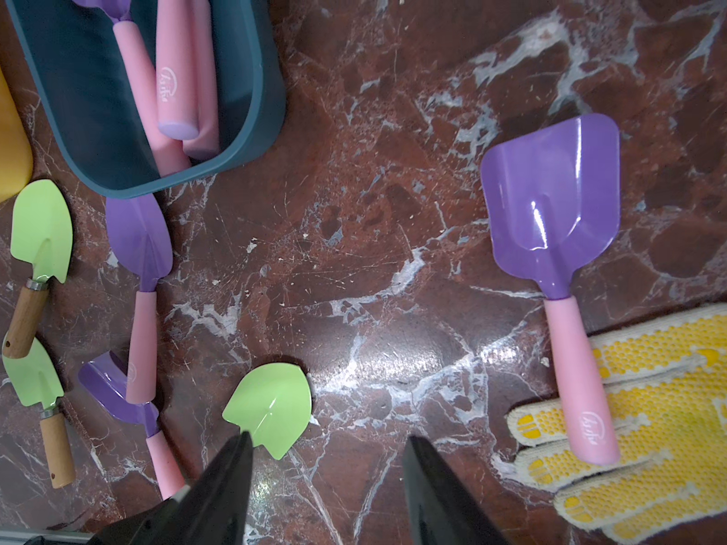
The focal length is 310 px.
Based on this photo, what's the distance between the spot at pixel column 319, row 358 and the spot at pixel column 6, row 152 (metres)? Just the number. 0.34
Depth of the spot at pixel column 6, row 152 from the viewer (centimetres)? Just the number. 24
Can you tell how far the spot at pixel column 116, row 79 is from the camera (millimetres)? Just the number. 230
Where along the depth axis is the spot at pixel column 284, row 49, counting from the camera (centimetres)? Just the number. 22
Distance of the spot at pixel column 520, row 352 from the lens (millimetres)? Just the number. 243
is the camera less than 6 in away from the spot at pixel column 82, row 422 No
